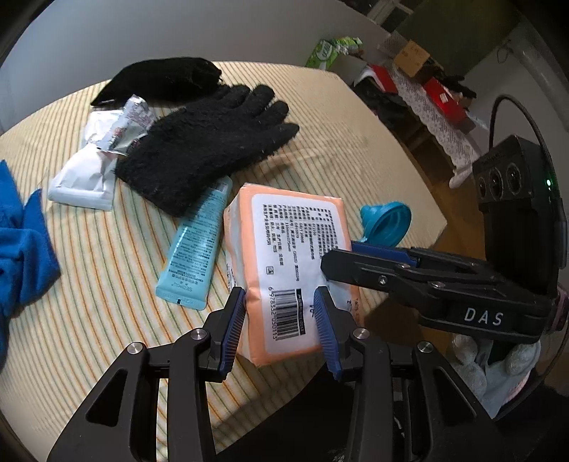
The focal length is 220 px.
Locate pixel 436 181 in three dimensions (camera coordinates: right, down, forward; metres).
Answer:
(0.963, -0.335, 1.078)

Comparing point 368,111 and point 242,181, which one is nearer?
point 242,181

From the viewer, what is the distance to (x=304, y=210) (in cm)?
13.9

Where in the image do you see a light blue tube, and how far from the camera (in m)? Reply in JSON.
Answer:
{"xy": [195, 248], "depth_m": 0.147}

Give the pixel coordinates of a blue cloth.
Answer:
(21,245)

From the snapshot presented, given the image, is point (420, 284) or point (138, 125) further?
point (138, 125)

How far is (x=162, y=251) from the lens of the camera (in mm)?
144

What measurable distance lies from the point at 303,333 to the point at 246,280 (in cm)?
4.4

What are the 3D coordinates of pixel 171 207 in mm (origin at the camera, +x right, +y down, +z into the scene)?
(-70, -18, 127)

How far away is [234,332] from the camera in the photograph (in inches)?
3.45

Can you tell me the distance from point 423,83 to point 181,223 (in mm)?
1193

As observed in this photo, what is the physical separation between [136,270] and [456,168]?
3.958 feet

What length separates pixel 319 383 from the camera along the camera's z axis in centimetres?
18.8

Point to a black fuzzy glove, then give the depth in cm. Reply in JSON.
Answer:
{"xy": [209, 142], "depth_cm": 16.2}

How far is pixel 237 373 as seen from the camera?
132mm

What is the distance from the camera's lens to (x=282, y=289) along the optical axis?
0.387 feet

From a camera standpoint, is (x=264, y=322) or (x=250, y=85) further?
(x=250, y=85)

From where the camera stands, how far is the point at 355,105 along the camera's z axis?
35.7cm

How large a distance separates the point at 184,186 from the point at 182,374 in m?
0.11

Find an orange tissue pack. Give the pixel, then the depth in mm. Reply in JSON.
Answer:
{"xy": [284, 256], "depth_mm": 124}

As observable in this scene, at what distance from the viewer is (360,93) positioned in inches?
29.97
